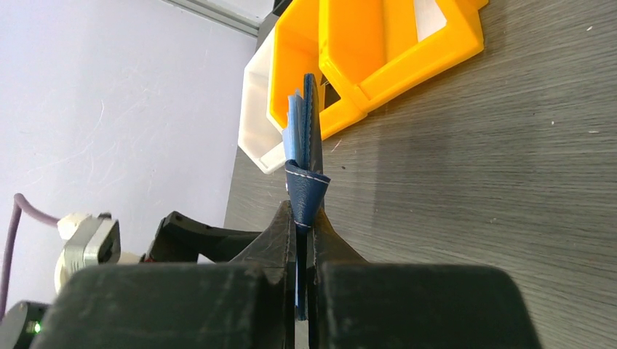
Input: At what distance from the camera does the spot at (x=177, y=83) appear, in inches?
Output: Approximately 29.7 inches.
Input: Report the depth value at the spot at (x=562, y=303). Answer in inches.
Output: Approximately 6.9 inches.
Input: Please compare the spot at (x=452, y=228) and the spot at (x=33, y=131) and say which is nearer to the camera.
Output: The spot at (x=452, y=228).
